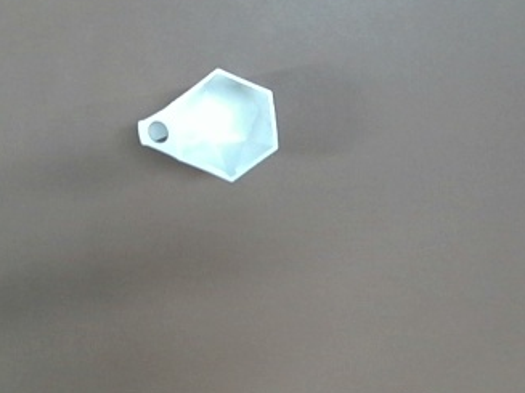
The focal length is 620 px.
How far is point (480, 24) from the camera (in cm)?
55.2
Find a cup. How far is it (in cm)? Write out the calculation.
Position in the image: (223, 125)
Endpoints: (171, 103), (276, 147)
Span in pixels = sqrt((276 - 171)**2 + (147 - 103)**2) = 114 px
Actual span ~ 9.8 cm
Depth = focal length * actual span / span in pixels = 620 * 9.8 / 114 = 53.3 cm
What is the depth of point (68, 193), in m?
0.579
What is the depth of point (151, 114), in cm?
56.5
